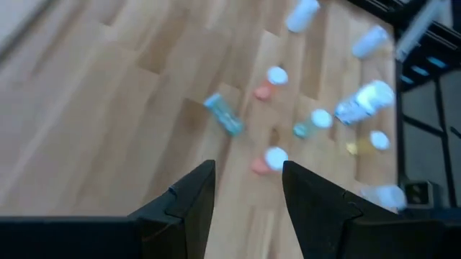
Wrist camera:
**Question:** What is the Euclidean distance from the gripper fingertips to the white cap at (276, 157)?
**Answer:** 19 cm.

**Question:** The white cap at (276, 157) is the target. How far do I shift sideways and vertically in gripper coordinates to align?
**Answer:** Right by 4 cm / down by 7 cm.

